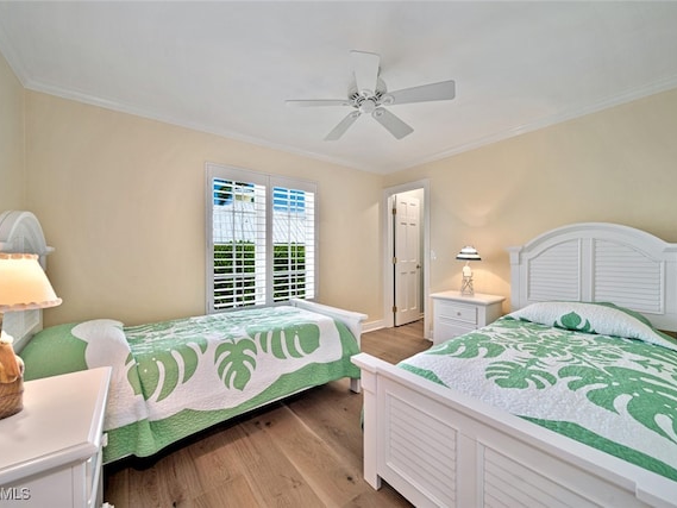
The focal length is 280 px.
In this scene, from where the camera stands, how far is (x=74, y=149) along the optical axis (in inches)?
86.1

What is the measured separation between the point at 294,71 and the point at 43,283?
1897mm

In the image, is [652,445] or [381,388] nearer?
[652,445]

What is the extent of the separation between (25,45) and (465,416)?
10.5ft

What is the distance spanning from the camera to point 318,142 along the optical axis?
329cm

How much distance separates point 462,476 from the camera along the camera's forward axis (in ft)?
3.70

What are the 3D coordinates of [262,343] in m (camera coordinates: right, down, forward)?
(-0.58, 0.67, 2.07)

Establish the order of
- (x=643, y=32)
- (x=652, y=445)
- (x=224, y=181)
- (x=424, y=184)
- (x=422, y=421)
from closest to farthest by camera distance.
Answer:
(x=652, y=445) < (x=422, y=421) < (x=643, y=32) < (x=224, y=181) < (x=424, y=184)

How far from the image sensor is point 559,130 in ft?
9.04

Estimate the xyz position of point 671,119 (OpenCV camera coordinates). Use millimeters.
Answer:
(2565, -1037, 2250)

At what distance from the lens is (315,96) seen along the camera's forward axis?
2.31 meters

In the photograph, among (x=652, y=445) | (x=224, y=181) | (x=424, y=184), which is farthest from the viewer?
(x=424, y=184)

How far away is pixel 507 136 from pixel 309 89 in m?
2.24

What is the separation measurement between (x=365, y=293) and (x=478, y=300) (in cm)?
170

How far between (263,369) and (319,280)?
176 cm

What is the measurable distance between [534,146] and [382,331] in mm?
2961

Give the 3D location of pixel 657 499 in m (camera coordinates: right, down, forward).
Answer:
(0.74, 0.57, 0.68)

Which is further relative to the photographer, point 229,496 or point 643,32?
point 643,32

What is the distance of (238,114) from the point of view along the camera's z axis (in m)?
2.60

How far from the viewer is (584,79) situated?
7.14 ft

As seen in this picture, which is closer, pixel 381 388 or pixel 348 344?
pixel 381 388

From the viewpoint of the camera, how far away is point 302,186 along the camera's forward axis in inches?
139

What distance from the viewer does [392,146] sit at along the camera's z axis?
11.3ft
